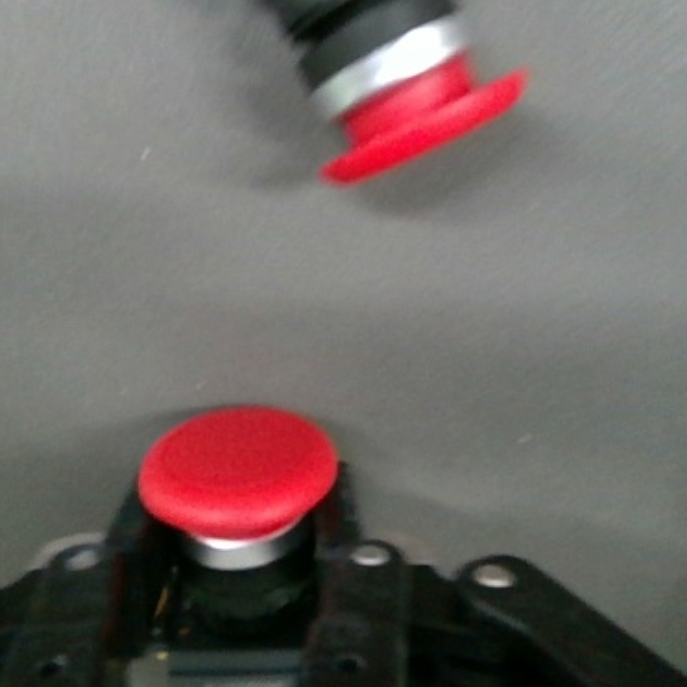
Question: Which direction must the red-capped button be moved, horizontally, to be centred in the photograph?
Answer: right

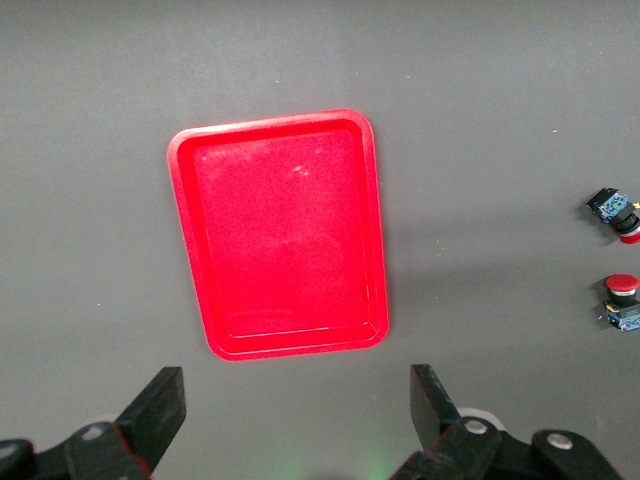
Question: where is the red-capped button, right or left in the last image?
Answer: right

